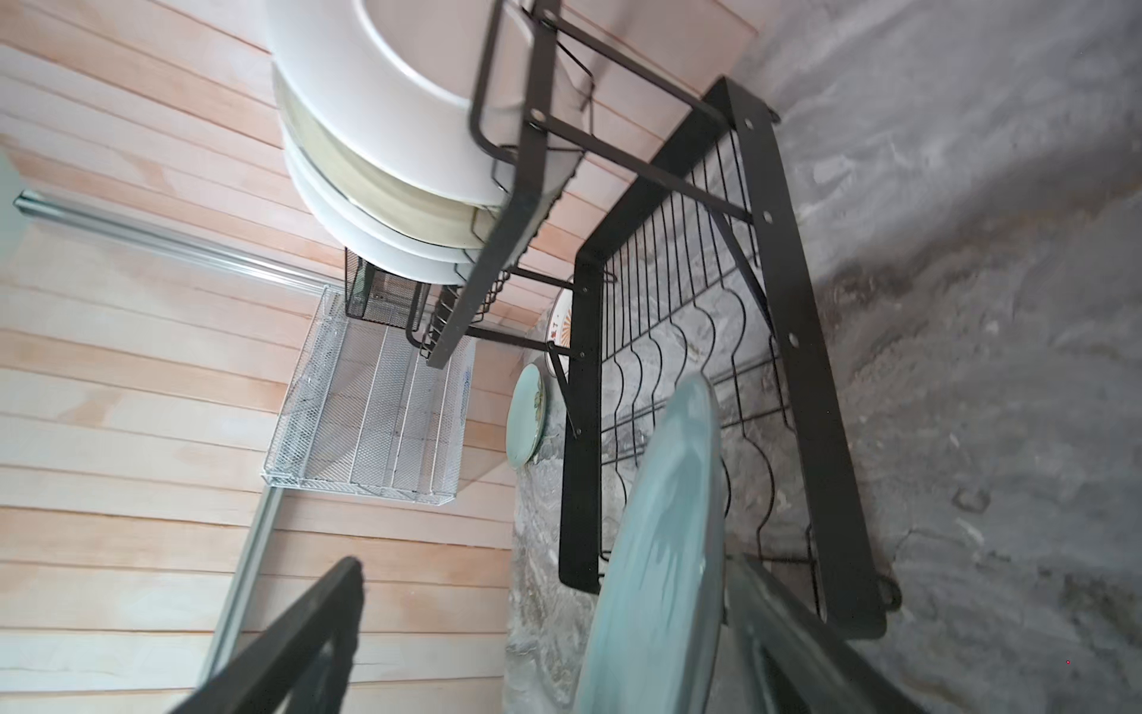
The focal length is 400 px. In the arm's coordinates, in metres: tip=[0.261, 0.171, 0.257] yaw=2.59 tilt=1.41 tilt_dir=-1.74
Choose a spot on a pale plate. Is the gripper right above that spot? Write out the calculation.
Pale plate: pixel (378, 63)
Going straight down, the gripper lands at: (1060, 629)
Error right in the picture ≈ -0.002 m
Error up in the picture ≈ 0.217 m
Picture right, in the arm's axes = (cos(yaw), sin(yaw)) = (cos(2.59), sin(2.59)) = (-0.852, 0.524)
Picture up, in the arm's axes = (-sin(yaw), cos(yaw)) = (-0.524, -0.852)
Move = error right × picture right + error up × picture up = -0.002 × (-0.852, 0.524) + 0.217 × (-0.524, -0.852) = (-0.112, -0.186) m
Goal = tip + move = (0.261, 0.171) + (-0.112, -0.186) = (0.149, -0.015) m
Length of the move = √((-0.112)² + (-0.186)²) = 0.217 m
Lined up (within 0.02 m)? 0.217 ≥ 0.02, so no
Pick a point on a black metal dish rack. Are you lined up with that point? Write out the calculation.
Black metal dish rack: pixel (672, 261)
Going straight down, the gripper lands at: (1060, 629)
Error right in the picture ≈ -0.120 m
Error up in the picture ≈ 0.358 m
Picture right, in the arm's axes = (cos(yaw), sin(yaw)) = (cos(2.59), sin(2.59)) = (-0.852, 0.524)
Picture up, in the arm's axes = (-sin(yaw), cos(yaw)) = (-0.524, -0.852)
Move = error right × picture right + error up × picture up = -0.120 × (-0.852, 0.524) + 0.358 × (-0.524, -0.852) = (-0.085, -0.368) m
Goal = tip + move = (0.261, 0.171) + (-0.085, -0.368) = (0.176, -0.197) m
Length of the move = √((-0.085)² + (-0.368)²) = 0.378 m
Lined up (within 0.02 m)? 0.378 ≥ 0.02, so no
